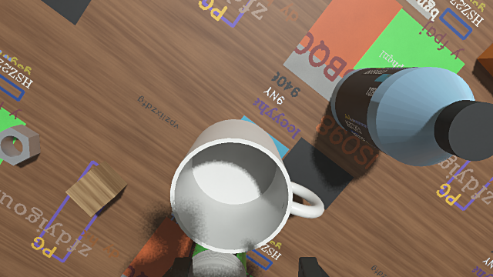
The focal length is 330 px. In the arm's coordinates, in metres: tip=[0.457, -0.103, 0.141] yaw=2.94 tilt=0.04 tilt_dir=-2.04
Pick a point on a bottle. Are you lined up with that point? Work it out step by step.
Bottle: pixel (414, 114)
Spot straight below the gripper: (243, 157)
Offset right in the picture ≈ 0.098 m
Offset up in the picture ≈ 0.060 m
Picture right, in the arm's axes = (cos(yaw), sin(yaw)) = (cos(2.94), sin(2.94)) = (-0.980, 0.200)
Picture up, in the arm's axes = (-sin(yaw), cos(yaw)) = (-0.200, -0.980)
Move = offset right * picture right + offset up * picture up = 0.098 * (-0.980, 0.200) + 0.060 * (-0.200, -0.980) = (-0.108, -0.039) m
New position = tip + move = (0.457, -0.103) + (-0.108, -0.039) = (0.349, -0.142) m
Distance to move = sqrt((-0.108)^2 + (-0.039)^2) = 0.115 m
Lined up (within 0.02 m)? 0.115 >= 0.02, so no
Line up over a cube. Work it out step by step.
Cube: pixel (96, 188)
Spot straight below the gripper: (243, 157)
Offset right in the picture ≈ -0.135 m
Offset up in the picture ≈ -0.020 m
Picture right, in the arm's axes = (cos(yaw), sin(yaw)) = (cos(2.94), sin(2.94)) = (-0.980, 0.200)
Picture up, in the arm's axes = (-sin(yaw), cos(yaw)) = (-0.200, -0.980)
Move = offset right * picture right + offset up * picture up = -0.135 * (-0.980, 0.200) + (-0.020) * (-0.200, -0.980) = (0.136, -0.007) m
New position = tip + move = (0.457, -0.103) + (0.136, -0.007) = (0.593, -0.110) m
Distance to move = sqrt(0.136^2 + (-0.007)^2) = 0.136 m
Lined up before moving (within 0.02 m)? 0.136 >= 0.02, so no
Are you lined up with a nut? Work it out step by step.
Nut: pixel (27, 141)
Spot straight below the gripper: (243, 157)
Offset right in the picture ≈ -0.201 m
Offset up in the picture ≈ 0.021 m
Picture right, in the arm's axes = (cos(yaw), sin(yaw)) = (cos(2.94), sin(2.94)) = (-0.980, 0.200)
Picture up, in the arm's axes = (-sin(yaw), cos(yaw)) = (-0.200, -0.980)
Move = offset right * picture right + offset up * picture up = -0.201 * (-0.980, 0.200) + 0.021 * (-0.200, -0.980) = (0.193, -0.061) m
New position = tip + move = (0.457, -0.103) + (0.193, -0.061) = (0.650, -0.164) m
Distance to move = sqrt(0.193^2 + (-0.061)^2) = 0.202 m
Lined up (within 0.02 m)? 0.202 >= 0.02, so no
